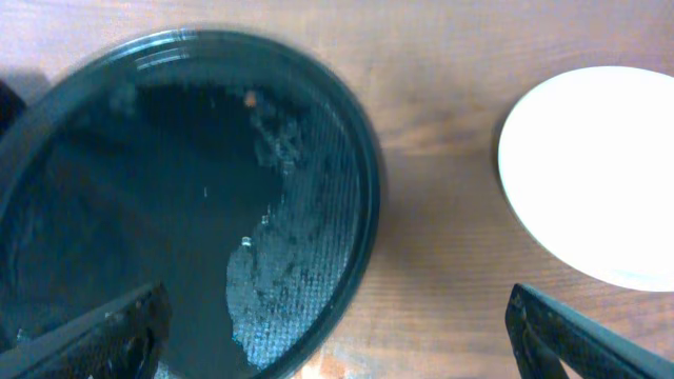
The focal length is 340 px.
Tell me the distance from the viewpoint to the plates at (590, 167). Use centimetres.
About 29.0 cm.
What's the distance to the round tray at (368, 211) from the camera position (centimetres)?
About 28.2 cm.
What's the camera depth reading for the spot at pixel (647, 302) (centimetres)?
About 25.2 cm.
Measured from the camera, is the spot at pixel (311, 111) farther than the spot at pixel (477, 254)? Answer yes or no.
Yes.
